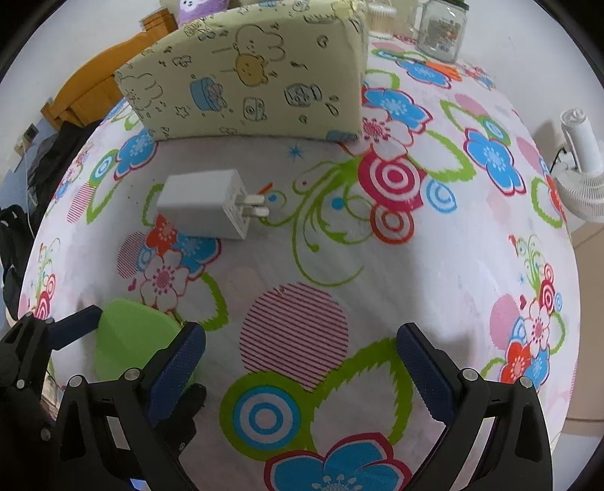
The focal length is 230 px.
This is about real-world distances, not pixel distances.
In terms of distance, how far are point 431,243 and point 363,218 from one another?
0.152 ft

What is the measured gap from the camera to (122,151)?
0.197 m

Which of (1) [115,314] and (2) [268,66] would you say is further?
(1) [115,314]

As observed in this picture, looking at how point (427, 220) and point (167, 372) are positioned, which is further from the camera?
point (427, 220)

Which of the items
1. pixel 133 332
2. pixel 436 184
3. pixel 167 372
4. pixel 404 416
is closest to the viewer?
pixel 167 372

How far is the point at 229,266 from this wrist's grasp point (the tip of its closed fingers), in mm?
54

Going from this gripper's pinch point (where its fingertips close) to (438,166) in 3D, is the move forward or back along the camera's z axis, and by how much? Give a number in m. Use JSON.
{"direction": "forward", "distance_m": 0.019}

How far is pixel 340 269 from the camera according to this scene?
128mm

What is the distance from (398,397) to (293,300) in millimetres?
81

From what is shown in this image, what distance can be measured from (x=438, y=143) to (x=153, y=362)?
243mm

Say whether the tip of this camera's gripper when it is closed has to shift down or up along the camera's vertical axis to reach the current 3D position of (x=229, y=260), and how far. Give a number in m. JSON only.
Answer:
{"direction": "up", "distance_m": 0.035}

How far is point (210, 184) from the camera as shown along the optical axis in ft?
0.363

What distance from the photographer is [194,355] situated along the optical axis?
0.310 feet

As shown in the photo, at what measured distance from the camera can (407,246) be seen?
0.424 feet

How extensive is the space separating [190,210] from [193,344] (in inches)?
2.66

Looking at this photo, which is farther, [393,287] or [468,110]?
[468,110]

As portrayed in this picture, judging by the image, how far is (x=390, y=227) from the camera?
134 mm

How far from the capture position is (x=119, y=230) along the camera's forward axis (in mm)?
155

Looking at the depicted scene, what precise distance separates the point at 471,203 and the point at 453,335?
98 mm

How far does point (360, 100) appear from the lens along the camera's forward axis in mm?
115

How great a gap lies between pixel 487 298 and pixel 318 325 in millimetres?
112

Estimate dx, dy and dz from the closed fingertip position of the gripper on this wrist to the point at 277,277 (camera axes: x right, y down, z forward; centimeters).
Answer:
(-1.4, -2.6, 0.1)

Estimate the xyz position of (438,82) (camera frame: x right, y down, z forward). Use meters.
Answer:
(0.183, -0.232, 0.199)

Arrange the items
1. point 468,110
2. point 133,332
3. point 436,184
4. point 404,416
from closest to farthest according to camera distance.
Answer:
point 404,416 < point 133,332 < point 436,184 < point 468,110

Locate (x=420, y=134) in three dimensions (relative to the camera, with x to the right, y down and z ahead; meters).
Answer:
(0.105, -0.108, 0.161)

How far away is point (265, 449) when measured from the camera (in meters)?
0.097

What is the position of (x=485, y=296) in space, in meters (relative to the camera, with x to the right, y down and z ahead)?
(0.119, 0.024, 0.113)
